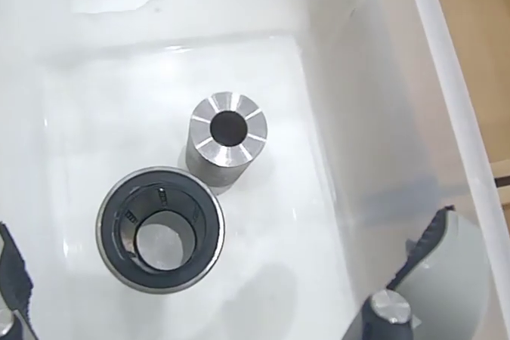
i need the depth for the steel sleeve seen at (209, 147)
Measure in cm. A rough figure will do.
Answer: 17
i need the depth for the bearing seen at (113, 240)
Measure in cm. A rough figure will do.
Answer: 14
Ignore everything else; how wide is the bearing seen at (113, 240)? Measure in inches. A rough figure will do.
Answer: 2
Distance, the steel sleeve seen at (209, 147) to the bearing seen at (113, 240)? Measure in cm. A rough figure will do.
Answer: 6
